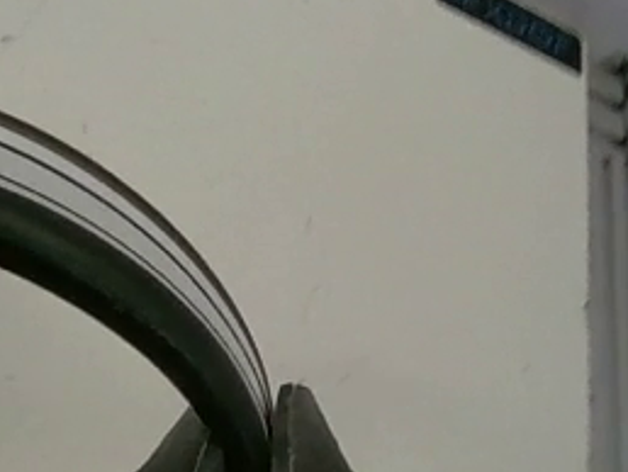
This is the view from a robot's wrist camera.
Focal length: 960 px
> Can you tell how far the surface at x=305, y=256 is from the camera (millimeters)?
443mm
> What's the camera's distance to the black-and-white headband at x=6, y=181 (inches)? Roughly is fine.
4in
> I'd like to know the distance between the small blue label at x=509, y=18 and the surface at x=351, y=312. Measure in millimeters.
241mm
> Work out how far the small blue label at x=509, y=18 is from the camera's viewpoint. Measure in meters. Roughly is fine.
0.59m
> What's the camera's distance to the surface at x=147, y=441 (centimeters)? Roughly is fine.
37cm
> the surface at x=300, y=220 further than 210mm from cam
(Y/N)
Y
